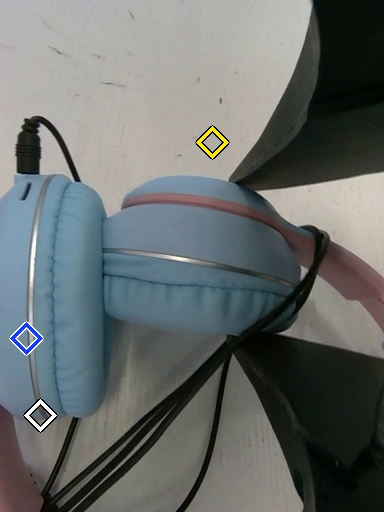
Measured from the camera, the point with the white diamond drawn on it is 11.3 centimetres away.
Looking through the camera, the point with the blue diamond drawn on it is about 10.0 centimetres away.
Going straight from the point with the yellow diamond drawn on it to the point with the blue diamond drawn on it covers 16.1 centimetres.
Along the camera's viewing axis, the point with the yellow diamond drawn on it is 21.7 centimetres out.
